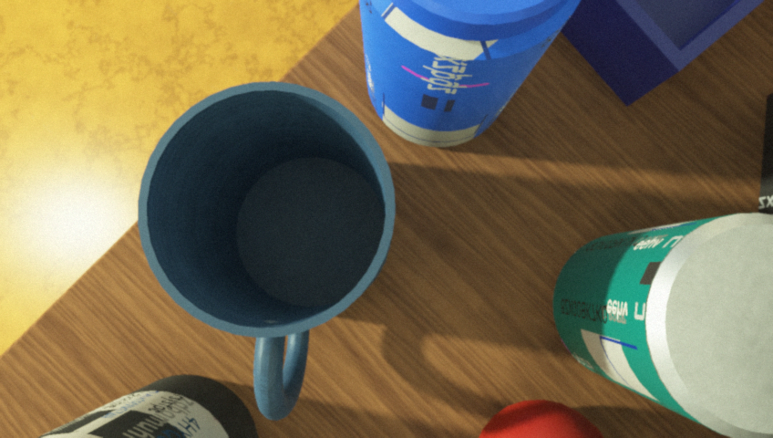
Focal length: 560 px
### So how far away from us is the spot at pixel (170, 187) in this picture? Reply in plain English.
It's roughly 7.7 in from the lens.

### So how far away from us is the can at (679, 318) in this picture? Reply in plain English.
It's roughly 7.0 in from the lens.

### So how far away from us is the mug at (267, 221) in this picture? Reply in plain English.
It's roughly 11.3 in from the lens.

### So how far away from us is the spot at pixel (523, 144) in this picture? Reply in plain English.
It's roughly 11.6 in from the lens.

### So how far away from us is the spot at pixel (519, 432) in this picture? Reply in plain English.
It's roughly 9.3 in from the lens.

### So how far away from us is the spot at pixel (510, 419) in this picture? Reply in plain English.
It's roughly 9.6 in from the lens.

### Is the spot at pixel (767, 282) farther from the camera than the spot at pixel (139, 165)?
No.

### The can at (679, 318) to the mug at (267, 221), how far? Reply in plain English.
Straight line: 7.5 in.

